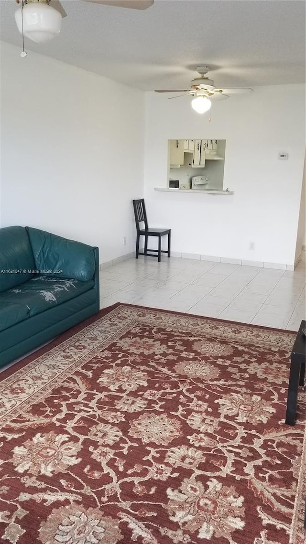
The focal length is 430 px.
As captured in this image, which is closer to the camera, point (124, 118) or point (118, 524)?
point (118, 524)

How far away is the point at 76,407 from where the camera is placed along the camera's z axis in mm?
2678

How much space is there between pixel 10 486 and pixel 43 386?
3.09 feet

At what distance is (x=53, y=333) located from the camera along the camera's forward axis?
3.62 metres

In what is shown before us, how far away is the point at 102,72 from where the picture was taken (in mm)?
5328

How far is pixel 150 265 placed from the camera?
21.3 ft

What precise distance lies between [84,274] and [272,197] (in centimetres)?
348

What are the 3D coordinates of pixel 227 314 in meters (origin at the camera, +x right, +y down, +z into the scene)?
(0.76, 0.44, 4.38)

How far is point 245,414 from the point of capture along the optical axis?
105 inches

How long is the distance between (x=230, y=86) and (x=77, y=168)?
7.93ft

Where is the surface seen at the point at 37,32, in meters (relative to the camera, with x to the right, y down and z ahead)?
(-0.59, -1.22, 2.20)

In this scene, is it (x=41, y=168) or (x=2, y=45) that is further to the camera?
(x=41, y=168)

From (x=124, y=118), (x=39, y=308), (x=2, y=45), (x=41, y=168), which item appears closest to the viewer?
(x=39, y=308)

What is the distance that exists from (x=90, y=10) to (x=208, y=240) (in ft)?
13.9

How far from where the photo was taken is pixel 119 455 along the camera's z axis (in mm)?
2254

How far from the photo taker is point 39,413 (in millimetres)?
2602

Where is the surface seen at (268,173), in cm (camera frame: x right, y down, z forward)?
(168, -143, 628)

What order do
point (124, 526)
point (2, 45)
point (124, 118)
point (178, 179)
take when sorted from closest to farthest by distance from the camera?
1. point (124, 526)
2. point (2, 45)
3. point (124, 118)
4. point (178, 179)

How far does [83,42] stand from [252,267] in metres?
3.94

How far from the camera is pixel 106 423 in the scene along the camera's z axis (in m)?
2.53

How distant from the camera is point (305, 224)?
23.8 feet

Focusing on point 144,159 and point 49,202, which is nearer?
point 49,202

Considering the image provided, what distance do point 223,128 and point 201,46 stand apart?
8.42 ft
